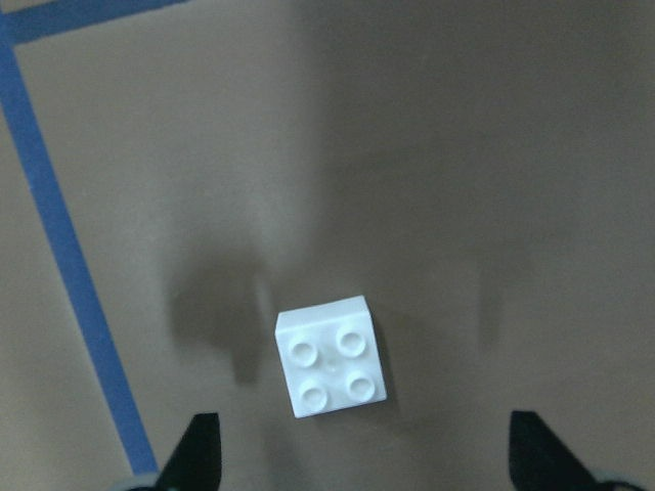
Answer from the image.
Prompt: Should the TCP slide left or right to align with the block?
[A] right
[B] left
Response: B

